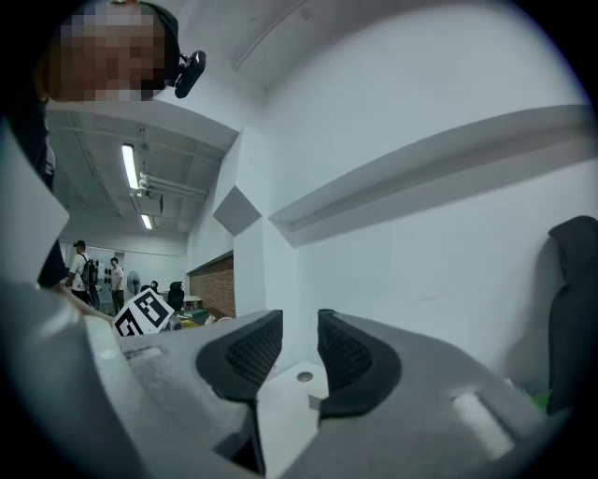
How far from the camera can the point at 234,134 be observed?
0.81 m

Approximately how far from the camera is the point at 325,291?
611 mm

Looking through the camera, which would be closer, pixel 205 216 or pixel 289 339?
pixel 289 339

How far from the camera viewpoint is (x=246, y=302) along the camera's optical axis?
0.72 meters

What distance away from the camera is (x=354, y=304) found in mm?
511

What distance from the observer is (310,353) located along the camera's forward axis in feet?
2.01

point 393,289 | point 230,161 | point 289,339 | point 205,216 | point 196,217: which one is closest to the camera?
point 393,289

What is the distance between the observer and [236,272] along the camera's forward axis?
0.85 m

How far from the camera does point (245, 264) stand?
2.532 ft

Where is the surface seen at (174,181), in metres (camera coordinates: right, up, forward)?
(-2.681, 1.282, 2.288)

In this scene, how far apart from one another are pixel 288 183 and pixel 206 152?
2.23 m

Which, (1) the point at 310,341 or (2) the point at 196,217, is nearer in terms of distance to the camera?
(1) the point at 310,341

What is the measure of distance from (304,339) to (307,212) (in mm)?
661

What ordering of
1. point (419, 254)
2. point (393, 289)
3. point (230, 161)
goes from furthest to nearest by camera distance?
point (230, 161), point (393, 289), point (419, 254)

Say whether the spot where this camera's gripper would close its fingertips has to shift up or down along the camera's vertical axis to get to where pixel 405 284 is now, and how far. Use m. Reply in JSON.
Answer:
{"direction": "down", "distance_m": 0.095}

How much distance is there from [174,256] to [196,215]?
92.19 inches

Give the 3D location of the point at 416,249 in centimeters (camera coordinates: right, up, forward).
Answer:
(38.6, -2.8, 38.8)

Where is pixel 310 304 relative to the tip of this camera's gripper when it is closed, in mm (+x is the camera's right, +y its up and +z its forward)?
(62, -260, 551)

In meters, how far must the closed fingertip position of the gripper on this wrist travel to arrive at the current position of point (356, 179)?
0.49

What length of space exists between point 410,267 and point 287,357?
67.3cm

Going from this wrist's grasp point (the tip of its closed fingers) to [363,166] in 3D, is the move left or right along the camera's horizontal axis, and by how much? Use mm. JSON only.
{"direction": "right", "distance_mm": 210}

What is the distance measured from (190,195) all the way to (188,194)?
6.7 centimetres

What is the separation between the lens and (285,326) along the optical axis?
623mm

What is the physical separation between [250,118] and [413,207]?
1293mm

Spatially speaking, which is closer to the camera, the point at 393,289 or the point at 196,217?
the point at 393,289

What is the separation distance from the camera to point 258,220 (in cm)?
71.7

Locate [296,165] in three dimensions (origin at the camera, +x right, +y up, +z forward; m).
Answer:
(-0.013, 0.347, 0.598)
